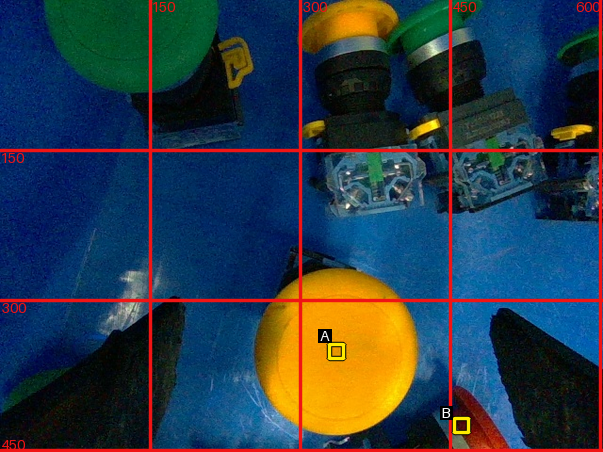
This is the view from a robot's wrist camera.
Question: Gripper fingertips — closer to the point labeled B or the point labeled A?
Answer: the point labeled A

